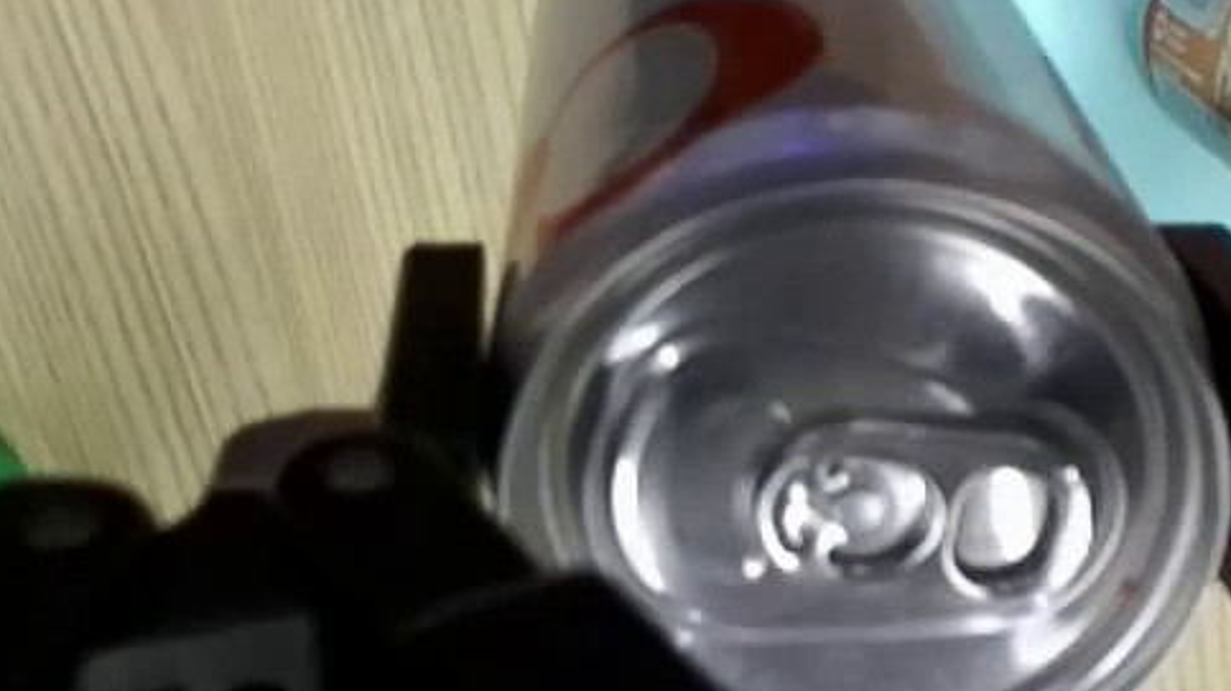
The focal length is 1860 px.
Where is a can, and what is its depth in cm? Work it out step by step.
Location: (870, 429)
Endpoints: (502, 297), (1182, 285)
Size in the image = sqrt((1182 - 502)^2 + (297 - 285)^2) = 680 px
True size: about 5.0 cm
Distance = focal length * true size / size in the image = 1860 * 5.0 / 680 = 13.7 cm
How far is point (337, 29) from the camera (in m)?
0.385
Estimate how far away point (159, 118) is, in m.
0.391
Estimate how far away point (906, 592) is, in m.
0.142
